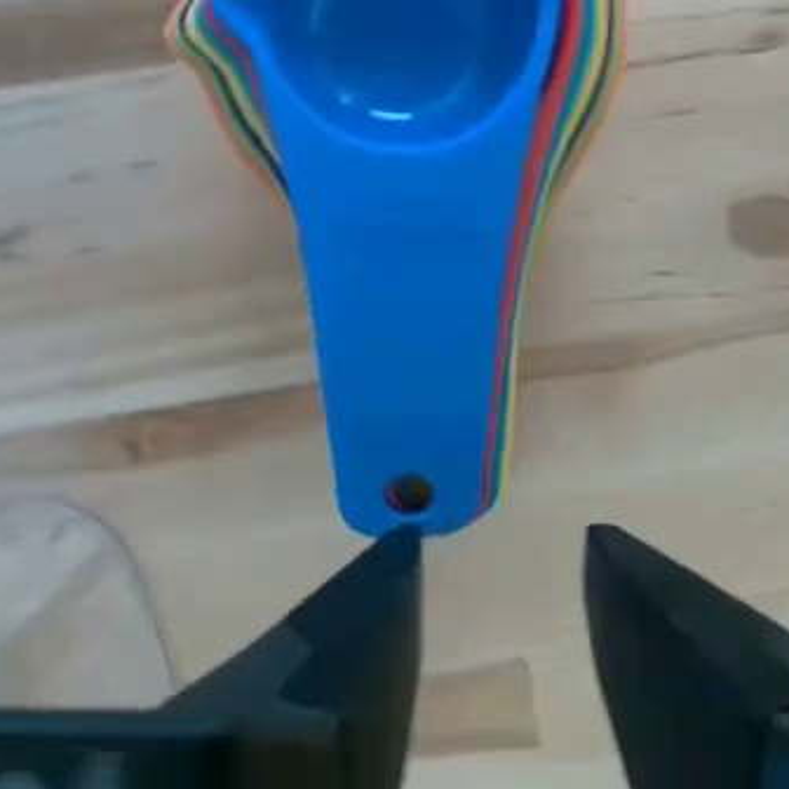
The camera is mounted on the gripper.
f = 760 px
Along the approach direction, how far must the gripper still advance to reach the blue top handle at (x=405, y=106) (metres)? Roughly 0.05 metres
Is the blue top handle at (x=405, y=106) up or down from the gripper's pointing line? Up
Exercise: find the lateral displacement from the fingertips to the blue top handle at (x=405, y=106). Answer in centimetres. Left 2 centimetres
